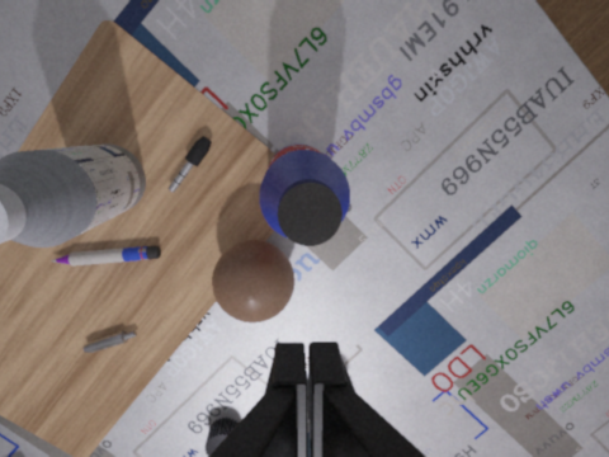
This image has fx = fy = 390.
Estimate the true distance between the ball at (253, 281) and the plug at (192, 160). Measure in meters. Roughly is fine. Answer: 0.11 meters
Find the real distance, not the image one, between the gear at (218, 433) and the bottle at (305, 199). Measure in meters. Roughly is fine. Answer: 0.29 meters
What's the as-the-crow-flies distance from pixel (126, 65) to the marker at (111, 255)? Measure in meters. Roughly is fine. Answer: 0.15 meters
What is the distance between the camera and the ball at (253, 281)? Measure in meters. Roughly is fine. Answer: 0.28 meters
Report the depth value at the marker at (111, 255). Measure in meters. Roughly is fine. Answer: 0.33 meters
